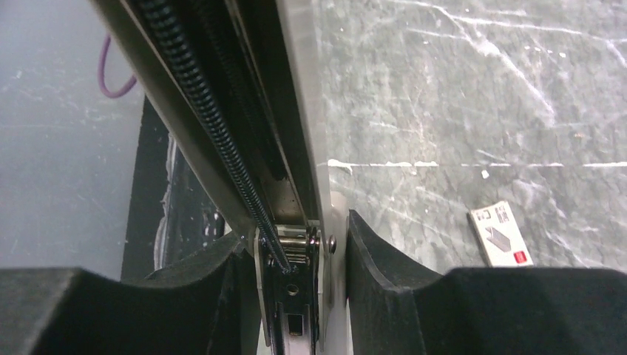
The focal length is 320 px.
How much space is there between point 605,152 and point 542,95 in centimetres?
6.9

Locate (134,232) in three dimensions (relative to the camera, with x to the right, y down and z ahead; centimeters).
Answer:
(-21.2, 6.5, 36.6)

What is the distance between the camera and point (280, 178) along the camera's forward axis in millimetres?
85

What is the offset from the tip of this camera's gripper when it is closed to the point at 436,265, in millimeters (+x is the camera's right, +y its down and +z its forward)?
(110, 60, 135)

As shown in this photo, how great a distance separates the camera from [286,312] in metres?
0.108

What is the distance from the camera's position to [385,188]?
30.7 cm

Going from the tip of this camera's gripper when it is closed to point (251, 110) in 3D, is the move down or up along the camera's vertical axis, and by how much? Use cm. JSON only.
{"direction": "up", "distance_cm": 3.3}

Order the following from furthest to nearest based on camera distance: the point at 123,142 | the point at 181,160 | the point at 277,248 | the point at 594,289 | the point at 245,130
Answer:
the point at 123,142 → the point at 181,160 → the point at 277,248 → the point at 245,130 → the point at 594,289

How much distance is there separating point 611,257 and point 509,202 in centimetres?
8.2

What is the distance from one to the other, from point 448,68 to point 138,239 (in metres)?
0.379

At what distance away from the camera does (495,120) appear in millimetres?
291

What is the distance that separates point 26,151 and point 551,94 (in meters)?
0.631

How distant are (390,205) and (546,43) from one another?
0.206 metres

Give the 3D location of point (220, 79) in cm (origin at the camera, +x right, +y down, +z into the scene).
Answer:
(-1.9, -1.9, 6.2)

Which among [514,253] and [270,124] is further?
[514,253]

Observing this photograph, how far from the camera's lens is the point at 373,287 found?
0.206 feet

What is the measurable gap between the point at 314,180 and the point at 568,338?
64 mm

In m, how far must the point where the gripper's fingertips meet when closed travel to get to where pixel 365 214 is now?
0.167

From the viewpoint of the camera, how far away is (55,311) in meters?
0.032

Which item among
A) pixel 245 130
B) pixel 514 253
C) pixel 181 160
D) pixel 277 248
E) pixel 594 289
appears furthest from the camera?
pixel 181 160

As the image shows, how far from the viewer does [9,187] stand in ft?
1.424

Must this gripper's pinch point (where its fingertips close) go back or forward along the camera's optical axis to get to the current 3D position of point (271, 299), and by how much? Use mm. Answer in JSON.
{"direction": "back", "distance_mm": 41}

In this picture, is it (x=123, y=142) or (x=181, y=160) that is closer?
(x=181, y=160)

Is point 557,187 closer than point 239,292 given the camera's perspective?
No

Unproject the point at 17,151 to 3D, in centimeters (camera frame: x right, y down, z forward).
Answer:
(-42.0, -3.3, 44.2)

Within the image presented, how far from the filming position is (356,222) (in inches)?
4.75

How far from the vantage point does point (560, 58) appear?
0.286 m
